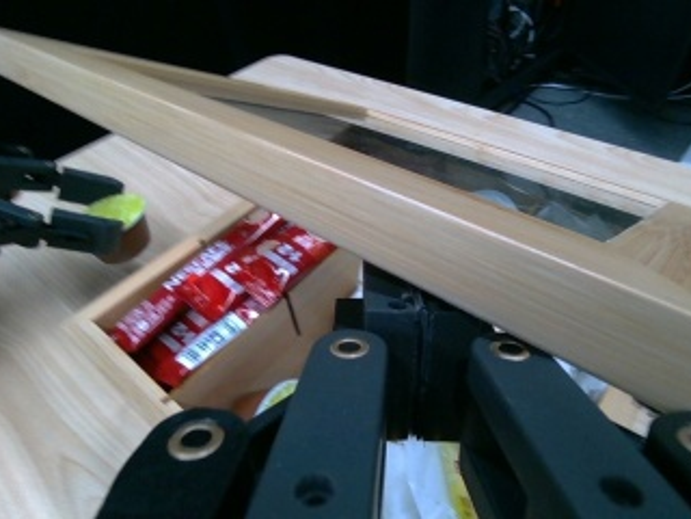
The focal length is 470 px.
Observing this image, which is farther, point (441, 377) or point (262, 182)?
point (262, 182)

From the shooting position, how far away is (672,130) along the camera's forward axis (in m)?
1.511

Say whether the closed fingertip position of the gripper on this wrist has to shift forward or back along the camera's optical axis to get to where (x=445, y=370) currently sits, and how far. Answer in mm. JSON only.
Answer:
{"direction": "back", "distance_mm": 31}

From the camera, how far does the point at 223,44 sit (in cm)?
132.3

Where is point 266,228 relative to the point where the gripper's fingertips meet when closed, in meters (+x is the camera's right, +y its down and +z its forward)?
(-0.056, -0.024, 0.148)

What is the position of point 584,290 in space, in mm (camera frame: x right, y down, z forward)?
(35, 5, 68)

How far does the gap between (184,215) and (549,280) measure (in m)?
0.383

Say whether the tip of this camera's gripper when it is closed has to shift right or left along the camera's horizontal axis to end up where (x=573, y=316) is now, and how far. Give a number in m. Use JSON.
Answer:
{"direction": "right", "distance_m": 0.021}

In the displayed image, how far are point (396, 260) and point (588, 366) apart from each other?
0.118 ft

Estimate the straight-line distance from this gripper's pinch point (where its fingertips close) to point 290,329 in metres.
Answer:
0.138

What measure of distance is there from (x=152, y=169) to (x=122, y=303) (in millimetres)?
267

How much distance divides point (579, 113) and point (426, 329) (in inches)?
73.03

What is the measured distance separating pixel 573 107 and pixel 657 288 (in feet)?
6.201

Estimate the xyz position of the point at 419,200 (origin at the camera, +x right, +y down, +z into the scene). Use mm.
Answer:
(13, -10, 81)

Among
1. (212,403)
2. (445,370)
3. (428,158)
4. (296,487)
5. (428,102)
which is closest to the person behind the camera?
(296,487)

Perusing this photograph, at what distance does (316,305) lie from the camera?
0.249 metres

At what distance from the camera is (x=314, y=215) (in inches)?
3.75

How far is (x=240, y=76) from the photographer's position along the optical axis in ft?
1.984

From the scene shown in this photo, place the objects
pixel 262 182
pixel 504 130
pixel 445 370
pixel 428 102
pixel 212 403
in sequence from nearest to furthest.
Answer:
pixel 445 370 < pixel 262 182 < pixel 212 403 < pixel 504 130 < pixel 428 102

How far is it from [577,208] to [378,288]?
20.2cm

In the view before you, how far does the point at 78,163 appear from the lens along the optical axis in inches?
19.55

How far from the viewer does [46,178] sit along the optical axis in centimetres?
32.4

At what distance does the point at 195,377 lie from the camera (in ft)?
0.667

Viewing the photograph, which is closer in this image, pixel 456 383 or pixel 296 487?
pixel 296 487

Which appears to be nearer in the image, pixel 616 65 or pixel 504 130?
pixel 504 130

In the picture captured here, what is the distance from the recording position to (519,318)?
0.245ft

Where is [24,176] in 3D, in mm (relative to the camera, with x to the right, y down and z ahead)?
(-211, -55, 316)
